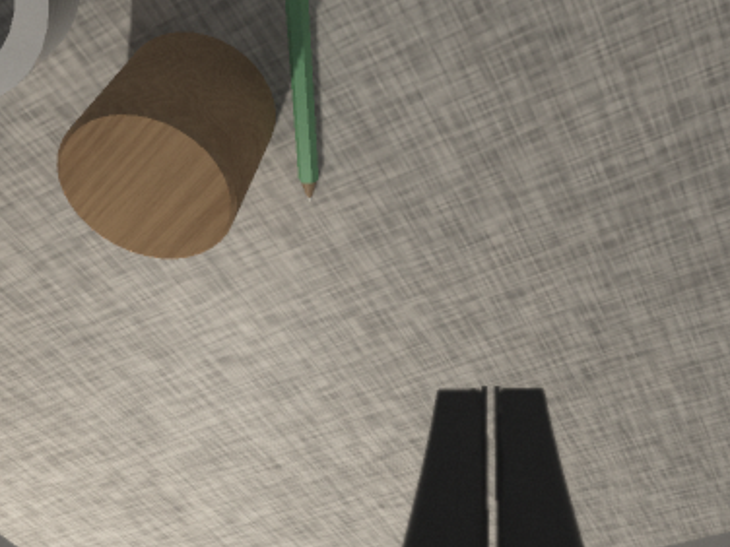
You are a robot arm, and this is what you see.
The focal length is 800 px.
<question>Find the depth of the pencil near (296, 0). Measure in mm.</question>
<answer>250 millimeters</answer>
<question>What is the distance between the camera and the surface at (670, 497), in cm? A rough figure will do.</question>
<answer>38 centimeters</answer>
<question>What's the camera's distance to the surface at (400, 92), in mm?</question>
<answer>270 millimeters</answer>
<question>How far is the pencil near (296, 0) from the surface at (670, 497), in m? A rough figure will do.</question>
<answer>0.30 meters</answer>
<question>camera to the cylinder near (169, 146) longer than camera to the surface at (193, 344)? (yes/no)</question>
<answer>no</answer>
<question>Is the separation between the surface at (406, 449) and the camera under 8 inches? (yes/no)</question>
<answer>no</answer>
